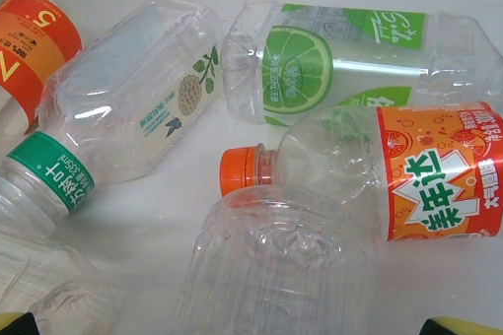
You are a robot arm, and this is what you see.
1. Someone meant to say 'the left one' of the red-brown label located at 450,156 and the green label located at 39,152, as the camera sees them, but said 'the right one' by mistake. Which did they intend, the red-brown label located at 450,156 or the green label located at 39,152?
The green label.
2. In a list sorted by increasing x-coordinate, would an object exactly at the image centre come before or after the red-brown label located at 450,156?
Before.
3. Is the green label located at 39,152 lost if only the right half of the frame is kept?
Yes.
